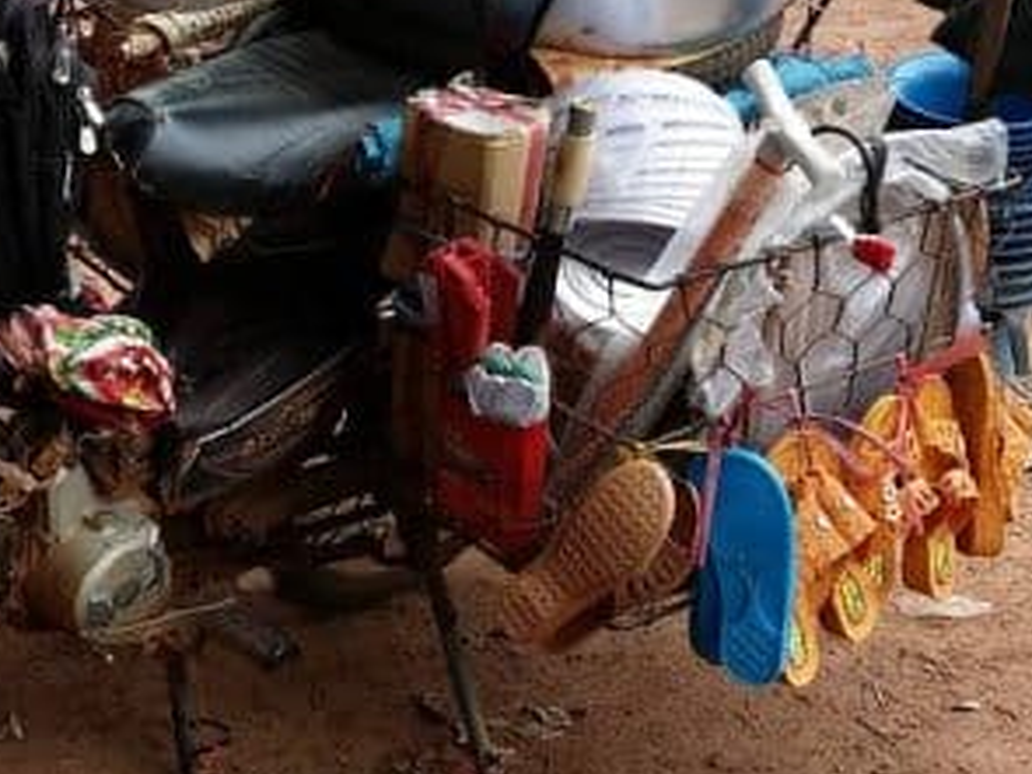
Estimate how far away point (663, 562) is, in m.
3.053
